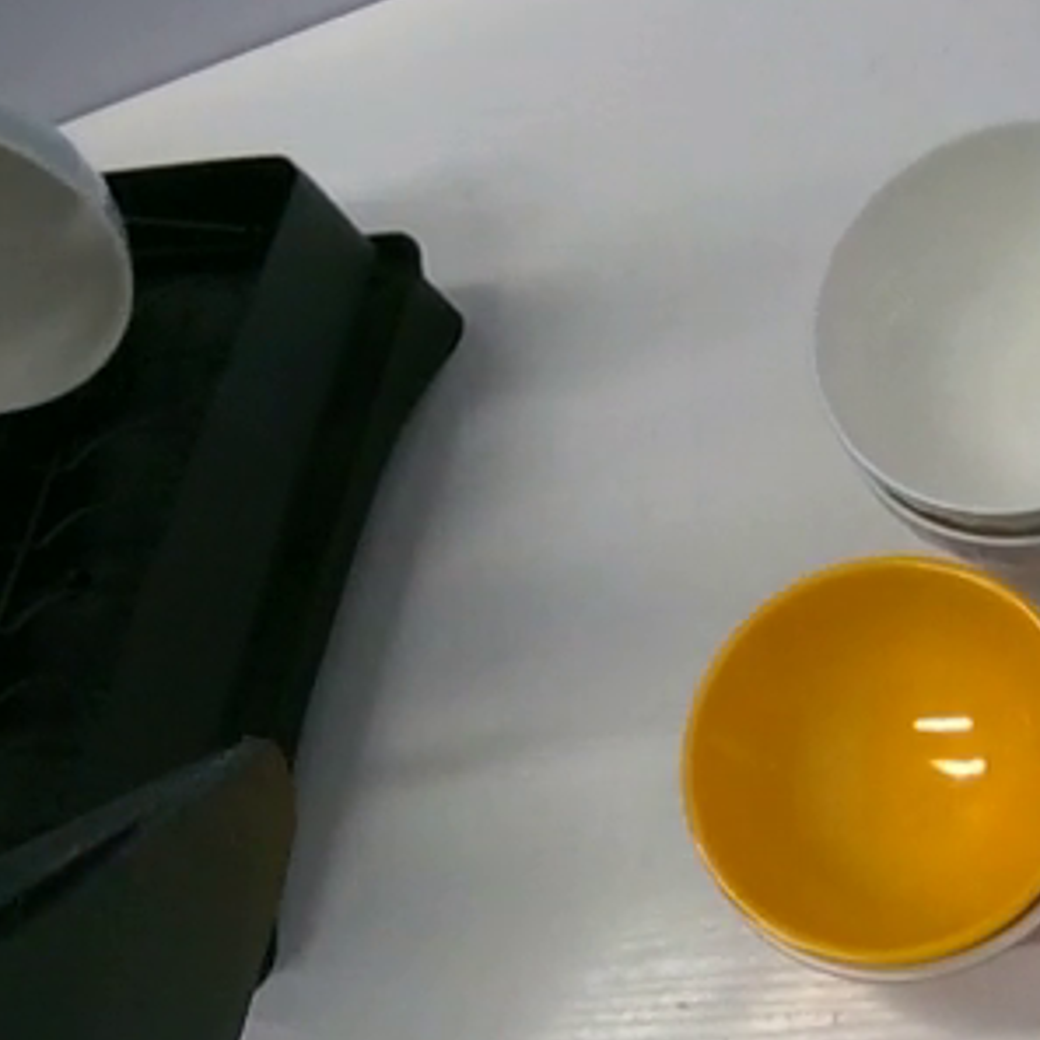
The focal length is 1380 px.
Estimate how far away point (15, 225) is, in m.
0.457
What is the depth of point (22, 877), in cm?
10.3
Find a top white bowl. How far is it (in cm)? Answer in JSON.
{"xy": [1031, 295], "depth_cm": 39.6}
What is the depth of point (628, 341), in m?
0.539
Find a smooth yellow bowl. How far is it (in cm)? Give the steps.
Position in the image: (891, 733)
Edge pixels: (835, 956), (937, 563)
Span in the image = √((937 − 835)² + (956 − 563)²) = 406 px
Physical span ≈ 10.9 cm
Distance from the camera = focal length × physical span / span in the image = 1380 × 10.9 / 406 = 37.0 cm
